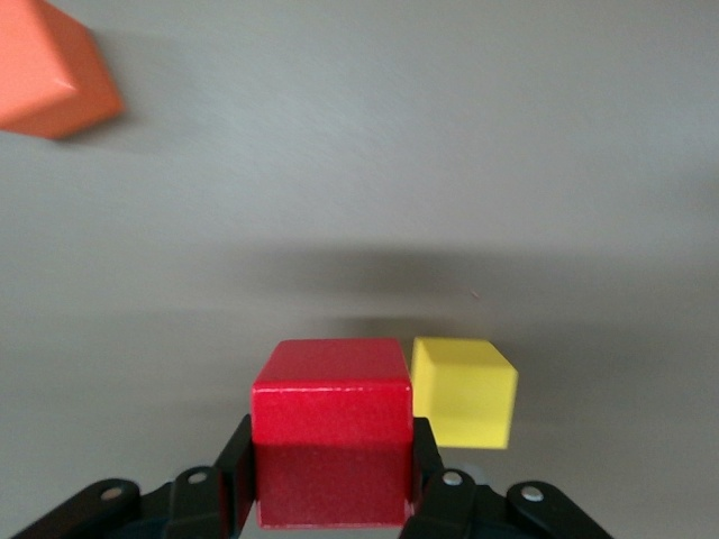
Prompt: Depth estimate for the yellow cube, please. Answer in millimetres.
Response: 242 mm

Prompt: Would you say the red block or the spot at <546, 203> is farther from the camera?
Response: the spot at <546, 203>

